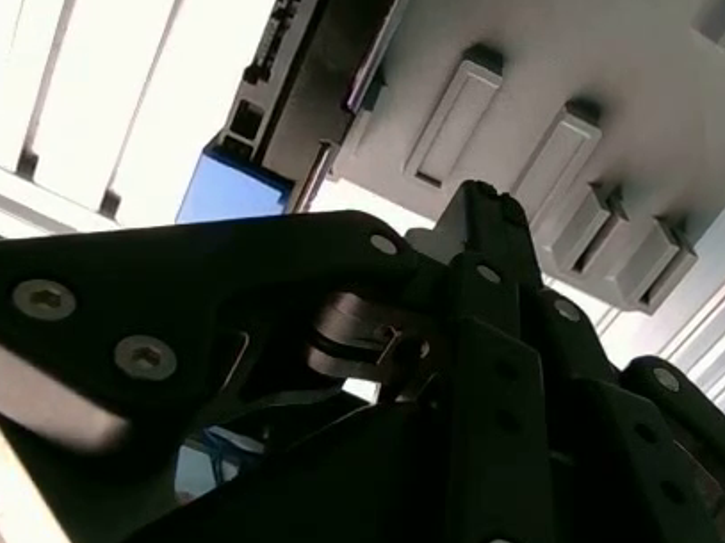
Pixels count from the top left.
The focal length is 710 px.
Which of pixel (383, 419) and pixel (173, 510) is at the front, depth-wise? Reply in plain English. Answer: Pixel (173, 510) is closer.
Between pixel (180, 32) and pixel (36, 337), which is further from where the shot was taken? Reply in plain English. Answer: pixel (180, 32)
Say whether pixel (88, 100) is located less than 100 mm from the camera that shot this. Answer: no
what depth is pixel (668, 305) at
(Unit: mm) Roughly is fine. Reply in plain English. Answer: Somewhere near 334 mm.
What's the spatial distance between pixel (421, 29) and pixel (88, 100) (mm)? Roughly is fine. Reply in plain English. Answer: 149 mm
What's the depth to pixel (421, 29) (mm)? Roughly is fine. Reply in plain English. Answer: 276 mm.
What's the length of the vector from pixel (36, 337) to pixel (383, 419) (mm)? Roughly is fine. Reply in plain English. Answer: Around 40 mm.
Say how far pixel (180, 32) is from pixel (173, 510). (Unit: mm) Roughly is fine. Reply in plain English. Answer: ~264 mm
